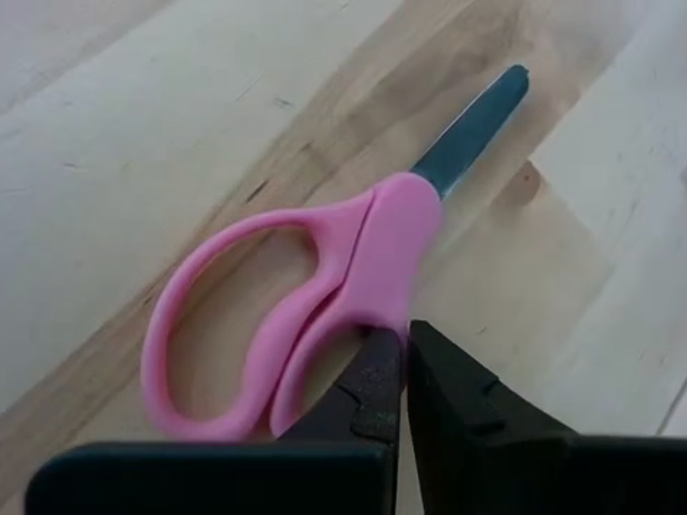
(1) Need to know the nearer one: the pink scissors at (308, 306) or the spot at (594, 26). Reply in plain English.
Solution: Comparing the pink scissors at (308, 306) with the spot at (594, 26), the nearer to the camera is the pink scissors at (308, 306).
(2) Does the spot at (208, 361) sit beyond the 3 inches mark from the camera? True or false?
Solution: True
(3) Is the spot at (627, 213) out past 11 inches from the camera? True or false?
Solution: False
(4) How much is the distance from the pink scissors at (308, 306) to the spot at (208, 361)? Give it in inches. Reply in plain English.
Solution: Taking depth into account, the pink scissors at (308, 306) and the spot at (208, 361) are 1.0 inches apart.
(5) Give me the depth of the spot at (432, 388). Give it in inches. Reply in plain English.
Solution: The spot at (432, 388) appears at a camera distance of 2.9 inches.
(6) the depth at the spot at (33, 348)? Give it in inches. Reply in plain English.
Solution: The camera is separated from the spot at (33, 348) by 3.5 inches.
